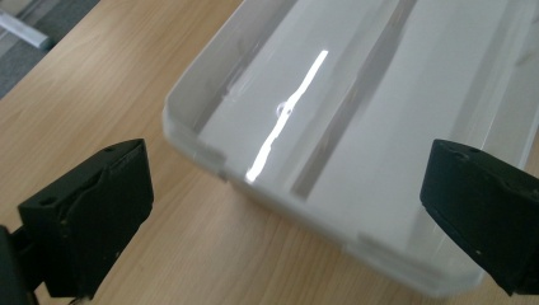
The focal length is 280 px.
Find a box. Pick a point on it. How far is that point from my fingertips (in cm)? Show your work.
Where the fingertips would meet: pixel (294, 157), depth ≈ 11.2 cm
Box: pixel (190, 134), depth ≈ 29.8 cm
Forward = object depth - fingertip depth = 29.8 - 11.2 = 18.6 cm
Right of the fingertips ≈ -9.6 cm
Down from the fingertips ≈ -2.2 cm
Straight-line distance = √(forward² + right² + down²) = √(18.6² + (-9.6)² + (-2.2)²) = 21.0 cm
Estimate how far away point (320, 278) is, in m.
0.236
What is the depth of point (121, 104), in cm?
32.3
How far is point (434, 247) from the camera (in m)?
0.237
